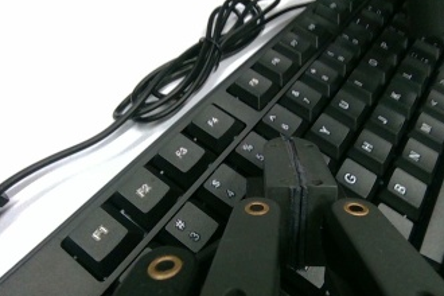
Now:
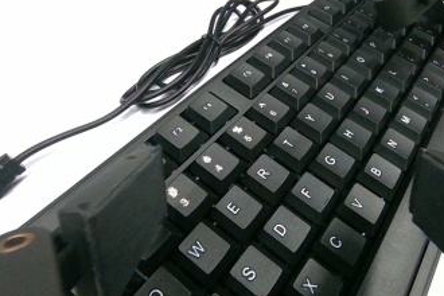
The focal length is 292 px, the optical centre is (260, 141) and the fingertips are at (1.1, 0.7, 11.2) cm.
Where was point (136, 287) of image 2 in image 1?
out of view
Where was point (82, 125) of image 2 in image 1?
[73, 146]
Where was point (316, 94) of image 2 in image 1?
[329, 103]
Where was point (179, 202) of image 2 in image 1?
[188, 236]
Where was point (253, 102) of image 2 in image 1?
[262, 115]
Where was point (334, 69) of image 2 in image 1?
[345, 73]
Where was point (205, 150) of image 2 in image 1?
[212, 171]
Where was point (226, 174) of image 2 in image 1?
[238, 200]
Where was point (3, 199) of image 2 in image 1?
out of view
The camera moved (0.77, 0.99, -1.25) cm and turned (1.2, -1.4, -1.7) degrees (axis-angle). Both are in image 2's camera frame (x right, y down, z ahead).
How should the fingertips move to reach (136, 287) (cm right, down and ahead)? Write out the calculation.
Same point in image 1: out of view, so can't triangulate
Depth by eye ~ 9.3 cm
Right of the camera = (x - centre x) * depth / focal length = (136 - 260) * 9.3 / 292 = -3.9 cm
Down from the camera = (y - centre y) * depth / focal length = (287 - 141) * 9.3 / 292 = 4.7 cm
From the fingertips = (right, down, depth) - fingertips = (-3.9, 4.7, 9.3) - (1.1, 0.7, 11.2) = (-5.0, 4.0, -1.9) cm
Between the fingers? no
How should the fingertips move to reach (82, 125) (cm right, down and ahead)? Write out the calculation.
Same point in image 1: (73, 146)
Lens distortion: small
Without the rotation = (73, 146) rotated by (-1.2, 1.4, 1.7) degrees = (83, 147)
Parallax in y = 147 - 125 = 22 px
Pixels from centre = 147 - 141 = 6 px
Depth = (focal length * move down - pixels from centre * move ahead) / parallax = (292 * 0.99 - 6 * (-1.25)) / 22 = (289.08 - (-7.5)) / 22 = 296.58 / 22 = 13.5 cm
Right of the camera = (x - centre x) * depth / focal length = (82 - 260) * 13.5 / 292 = -8.2 cm
Down from the camera = (y - centre y) * depth / focal length = (125 - 141) * 13.5 / 292 = -0.7 cm
From the fingertips = (right, down, depth) - fingertips = (-8.2, -0.7, 13.5) - (1.1, 0.7, 11.2) = (-9.3, -1.4, 2.3) cm
Between the fingers? no
